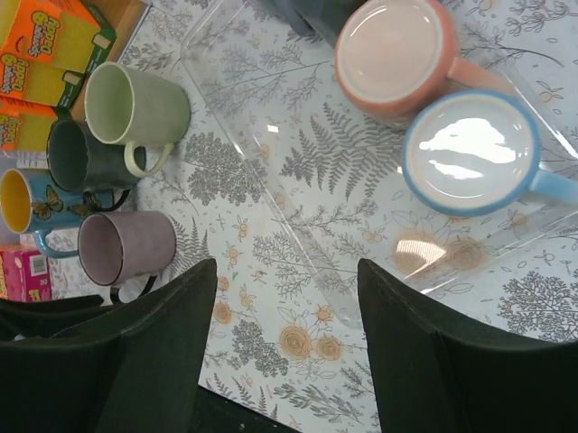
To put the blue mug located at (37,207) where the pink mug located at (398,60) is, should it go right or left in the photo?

right

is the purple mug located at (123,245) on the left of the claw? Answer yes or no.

yes

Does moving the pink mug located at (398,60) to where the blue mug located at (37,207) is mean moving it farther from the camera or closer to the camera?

farther

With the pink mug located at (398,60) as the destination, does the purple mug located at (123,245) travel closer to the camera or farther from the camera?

closer

